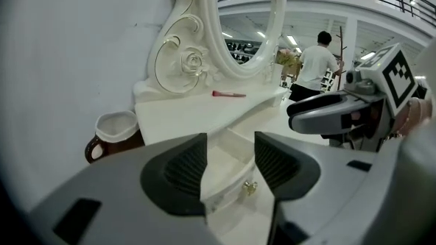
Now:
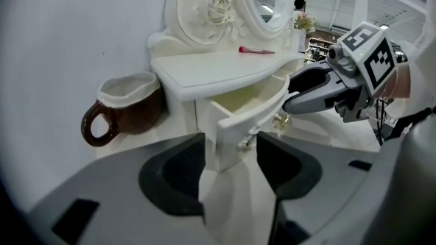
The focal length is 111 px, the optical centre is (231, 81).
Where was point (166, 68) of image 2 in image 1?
[143, 121]
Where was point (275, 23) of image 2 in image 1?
[253, 64]
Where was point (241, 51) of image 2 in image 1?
[213, 94]
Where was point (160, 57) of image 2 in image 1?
[142, 102]
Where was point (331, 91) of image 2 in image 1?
moved
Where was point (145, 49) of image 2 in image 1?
[131, 93]
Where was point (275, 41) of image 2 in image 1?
[254, 79]
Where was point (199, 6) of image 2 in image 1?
[175, 63]
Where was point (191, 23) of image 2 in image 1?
[169, 76]
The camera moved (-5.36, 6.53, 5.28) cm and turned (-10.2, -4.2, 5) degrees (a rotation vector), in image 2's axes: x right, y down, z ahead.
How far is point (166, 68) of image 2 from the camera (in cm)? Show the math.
In image 1: (143, 121)
Lens distortion: too large to triangulate
Estimated depth ≈ 12.0 cm
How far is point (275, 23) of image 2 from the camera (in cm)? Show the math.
In image 1: (253, 64)
Lens distortion: too large to triangulate
Estimated depth ≈ 43.5 cm
